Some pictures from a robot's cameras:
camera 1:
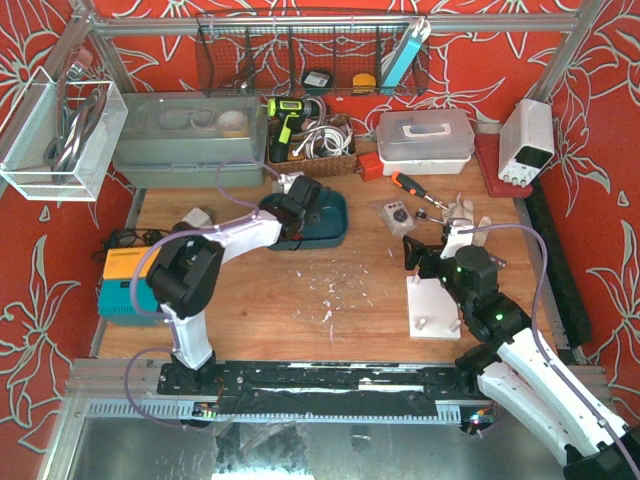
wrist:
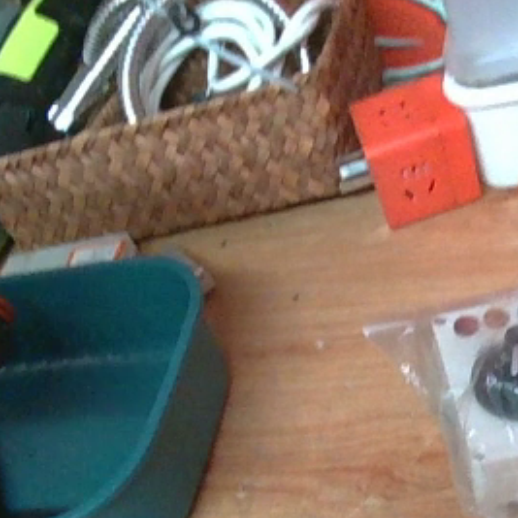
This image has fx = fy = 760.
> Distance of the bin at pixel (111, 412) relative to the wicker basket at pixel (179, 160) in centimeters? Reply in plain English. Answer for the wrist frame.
Estimated: 16.1 cm.
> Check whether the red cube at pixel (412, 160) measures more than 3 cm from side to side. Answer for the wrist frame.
yes
